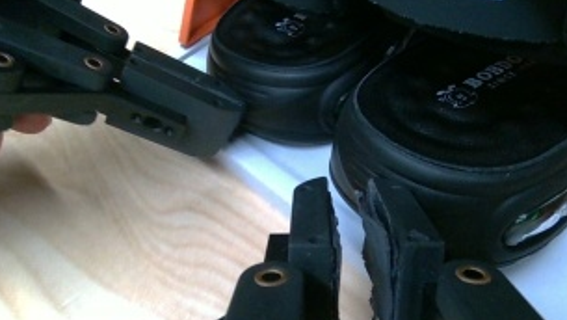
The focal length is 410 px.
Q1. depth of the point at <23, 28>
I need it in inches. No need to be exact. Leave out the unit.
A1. 5

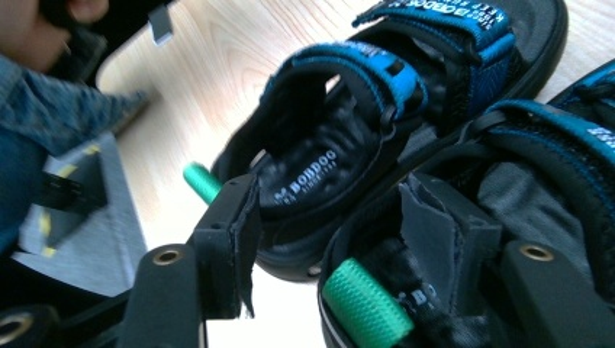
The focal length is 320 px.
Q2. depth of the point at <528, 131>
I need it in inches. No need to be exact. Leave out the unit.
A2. 4

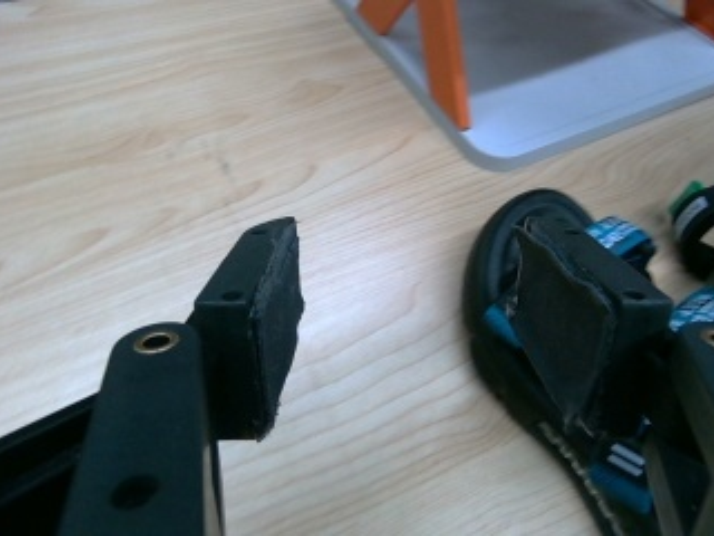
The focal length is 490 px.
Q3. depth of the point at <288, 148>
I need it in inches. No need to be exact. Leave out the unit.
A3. 12

